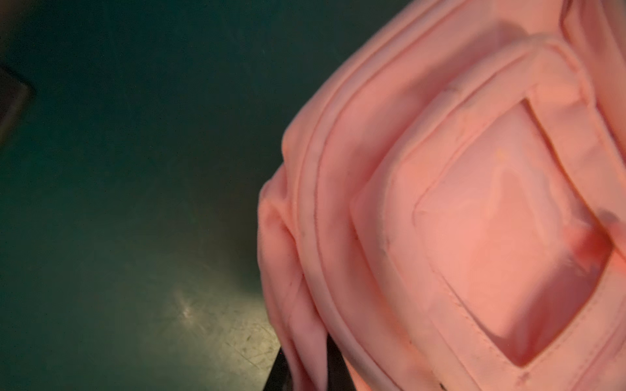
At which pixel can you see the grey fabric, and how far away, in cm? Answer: Grey fabric not found.
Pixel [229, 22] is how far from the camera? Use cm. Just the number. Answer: 11.6
